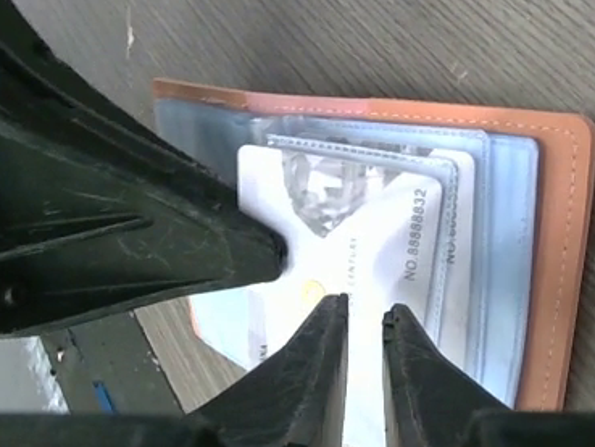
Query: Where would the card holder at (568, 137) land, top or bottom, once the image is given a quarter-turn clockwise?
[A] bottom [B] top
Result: A
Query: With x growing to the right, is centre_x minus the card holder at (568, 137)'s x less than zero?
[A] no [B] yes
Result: B
